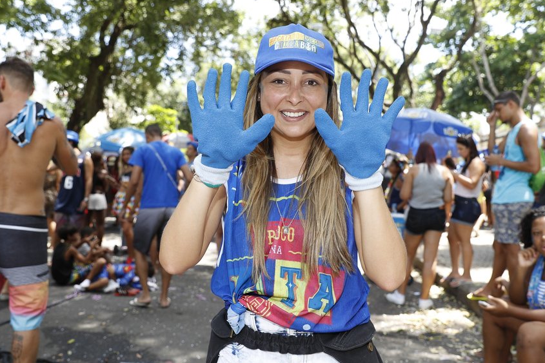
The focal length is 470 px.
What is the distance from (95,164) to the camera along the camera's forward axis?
352 inches

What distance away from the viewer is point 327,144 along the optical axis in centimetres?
140

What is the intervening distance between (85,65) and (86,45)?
51cm

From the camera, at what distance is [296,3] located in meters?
12.5

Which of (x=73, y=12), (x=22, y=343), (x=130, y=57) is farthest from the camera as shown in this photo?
(x=130, y=57)

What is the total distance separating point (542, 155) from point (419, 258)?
335 cm

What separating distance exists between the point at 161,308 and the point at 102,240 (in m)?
3.96

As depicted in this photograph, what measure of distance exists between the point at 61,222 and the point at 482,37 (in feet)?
48.8

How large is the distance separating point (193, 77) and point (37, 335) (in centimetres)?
1859

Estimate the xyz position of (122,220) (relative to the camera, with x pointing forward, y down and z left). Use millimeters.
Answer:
(6589, 546, 2108)

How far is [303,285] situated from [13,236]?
226 cm

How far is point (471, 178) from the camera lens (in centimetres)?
577

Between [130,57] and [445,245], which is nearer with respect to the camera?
[445,245]

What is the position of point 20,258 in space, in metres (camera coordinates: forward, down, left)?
(2.93, 0.48, 1.58)

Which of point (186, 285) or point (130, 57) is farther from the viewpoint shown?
point (130, 57)

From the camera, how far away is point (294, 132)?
1589mm

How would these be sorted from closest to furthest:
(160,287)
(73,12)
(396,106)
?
(396,106), (160,287), (73,12)

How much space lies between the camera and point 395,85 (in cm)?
1133

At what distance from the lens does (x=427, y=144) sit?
5636 millimetres

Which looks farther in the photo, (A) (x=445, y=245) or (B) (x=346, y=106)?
(A) (x=445, y=245)

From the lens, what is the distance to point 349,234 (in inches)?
59.9

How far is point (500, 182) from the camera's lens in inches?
178

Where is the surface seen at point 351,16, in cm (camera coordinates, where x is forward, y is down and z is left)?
(1286, -453, -216)
